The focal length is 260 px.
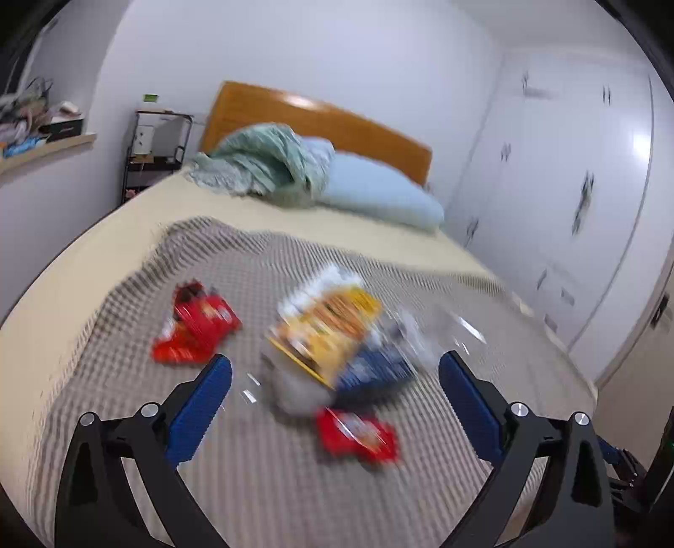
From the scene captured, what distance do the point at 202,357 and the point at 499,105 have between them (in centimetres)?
284.4

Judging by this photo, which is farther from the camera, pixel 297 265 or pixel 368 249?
pixel 368 249

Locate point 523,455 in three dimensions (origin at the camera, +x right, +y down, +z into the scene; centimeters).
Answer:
(5.1, 4.6, 4.4)

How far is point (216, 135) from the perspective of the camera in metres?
1.432

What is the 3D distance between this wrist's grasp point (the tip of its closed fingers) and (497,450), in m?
0.092

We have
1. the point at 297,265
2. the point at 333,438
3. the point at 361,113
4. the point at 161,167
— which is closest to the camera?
the point at 333,438

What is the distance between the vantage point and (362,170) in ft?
4.342

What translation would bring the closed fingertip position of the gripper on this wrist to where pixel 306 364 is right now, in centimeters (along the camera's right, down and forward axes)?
(-2.8, 4.8, 12.6)

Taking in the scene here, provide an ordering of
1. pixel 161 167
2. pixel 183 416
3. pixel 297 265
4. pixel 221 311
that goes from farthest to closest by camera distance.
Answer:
pixel 161 167, pixel 297 265, pixel 221 311, pixel 183 416

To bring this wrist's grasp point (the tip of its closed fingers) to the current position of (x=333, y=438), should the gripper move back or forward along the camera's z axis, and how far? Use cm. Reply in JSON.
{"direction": "forward", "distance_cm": 10.2}

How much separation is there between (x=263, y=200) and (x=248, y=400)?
0.897 meters

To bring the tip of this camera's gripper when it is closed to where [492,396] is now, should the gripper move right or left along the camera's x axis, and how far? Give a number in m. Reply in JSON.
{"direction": "right", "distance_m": 0.054}

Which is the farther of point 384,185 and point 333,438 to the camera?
point 384,185

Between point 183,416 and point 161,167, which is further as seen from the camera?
point 161,167

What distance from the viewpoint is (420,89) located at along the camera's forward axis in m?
1.642

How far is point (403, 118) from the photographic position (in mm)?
1773

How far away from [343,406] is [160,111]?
1804mm

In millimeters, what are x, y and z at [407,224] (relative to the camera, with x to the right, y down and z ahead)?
(424, -337, 1425)

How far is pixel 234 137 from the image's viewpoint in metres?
0.891

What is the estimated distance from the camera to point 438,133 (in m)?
1.899

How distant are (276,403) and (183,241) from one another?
0.338m

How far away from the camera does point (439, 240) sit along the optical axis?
1.466 metres

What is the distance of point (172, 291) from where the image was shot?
372 mm

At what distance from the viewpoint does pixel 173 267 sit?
40.2 cm

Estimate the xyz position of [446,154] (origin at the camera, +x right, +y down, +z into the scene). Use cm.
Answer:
(103.5, -118.3, 202.9)

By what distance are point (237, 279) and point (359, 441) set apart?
35.6 centimetres

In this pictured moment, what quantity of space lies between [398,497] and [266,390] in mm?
206
